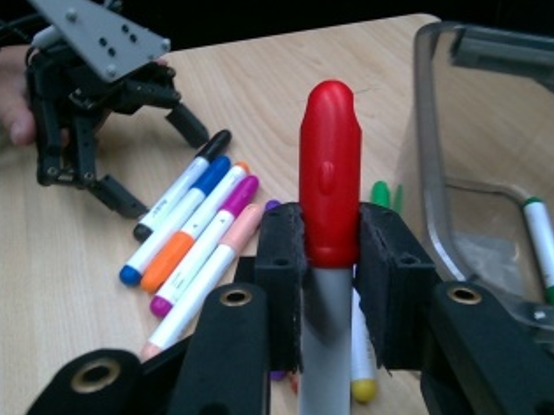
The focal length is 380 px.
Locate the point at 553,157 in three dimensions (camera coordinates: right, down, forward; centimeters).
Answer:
(23.1, -4.2, 30.6)

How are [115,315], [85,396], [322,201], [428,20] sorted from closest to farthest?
[85,396] < [322,201] < [115,315] < [428,20]

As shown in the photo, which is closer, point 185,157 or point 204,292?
point 204,292

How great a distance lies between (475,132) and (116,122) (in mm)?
338

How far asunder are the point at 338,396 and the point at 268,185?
245 millimetres

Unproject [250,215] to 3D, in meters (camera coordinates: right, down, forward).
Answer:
(-0.020, 0.006, 0.295)

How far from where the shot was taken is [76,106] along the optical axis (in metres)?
0.277

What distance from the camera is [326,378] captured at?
0.332ft

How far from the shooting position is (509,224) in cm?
31.4

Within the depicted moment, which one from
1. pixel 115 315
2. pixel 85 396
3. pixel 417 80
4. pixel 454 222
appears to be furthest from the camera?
pixel 454 222

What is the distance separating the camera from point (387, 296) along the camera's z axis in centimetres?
7.3

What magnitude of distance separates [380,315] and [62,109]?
0.912ft

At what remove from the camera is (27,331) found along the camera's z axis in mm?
247

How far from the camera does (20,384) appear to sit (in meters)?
0.227

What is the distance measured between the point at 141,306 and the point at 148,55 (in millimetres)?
169

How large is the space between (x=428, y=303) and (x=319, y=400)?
48 millimetres

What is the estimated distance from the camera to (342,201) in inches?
3.80

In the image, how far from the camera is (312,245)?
9.8 cm

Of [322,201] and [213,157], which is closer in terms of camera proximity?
[322,201]

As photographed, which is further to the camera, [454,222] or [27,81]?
[454,222]

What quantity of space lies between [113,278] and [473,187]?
0.311 meters

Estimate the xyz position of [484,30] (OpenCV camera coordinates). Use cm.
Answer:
(15.1, -12.9, 26.8)

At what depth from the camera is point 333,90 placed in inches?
3.87
